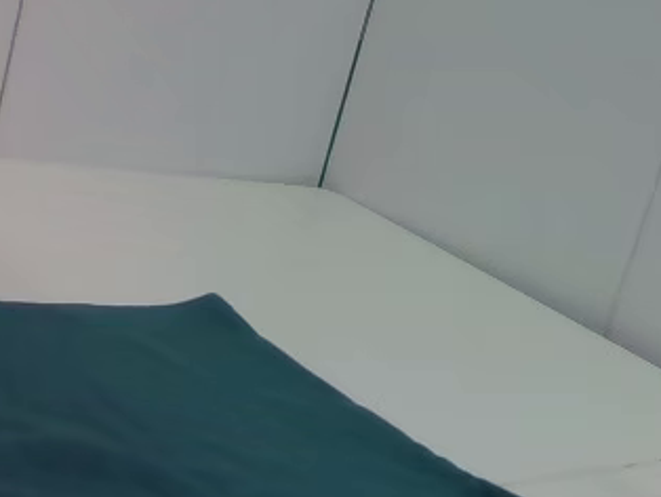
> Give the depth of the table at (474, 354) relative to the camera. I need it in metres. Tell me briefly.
Measured from the camera, the table at (474, 354) is 0.943 metres away.
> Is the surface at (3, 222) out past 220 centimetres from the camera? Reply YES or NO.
NO
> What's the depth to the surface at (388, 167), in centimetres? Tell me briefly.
From the lens, the surface at (388, 167) is about 129.0 centimetres away.
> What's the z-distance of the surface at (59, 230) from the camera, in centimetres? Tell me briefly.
The range from the camera to the surface at (59, 230) is 95.6 centimetres.
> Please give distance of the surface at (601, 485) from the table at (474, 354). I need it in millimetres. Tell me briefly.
A string stretched from the surface at (601, 485) to the table at (474, 354) would measure 201 millimetres.
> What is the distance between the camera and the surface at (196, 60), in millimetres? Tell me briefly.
The surface at (196, 60) appears at a camera distance of 1182 millimetres.
